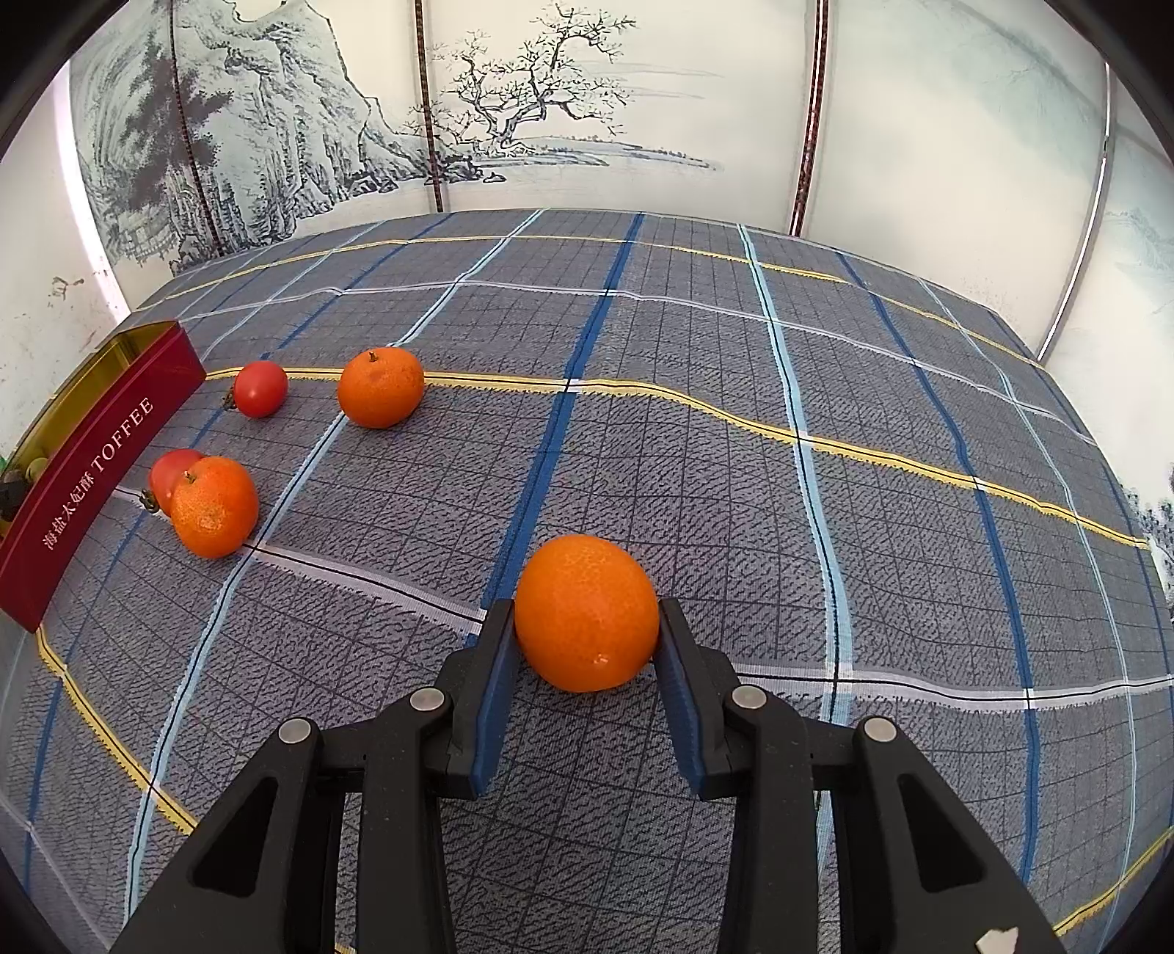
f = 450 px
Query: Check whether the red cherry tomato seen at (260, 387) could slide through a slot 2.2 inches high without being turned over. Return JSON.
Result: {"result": true}
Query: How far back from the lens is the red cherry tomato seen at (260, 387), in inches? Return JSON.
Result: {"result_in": 7.1}
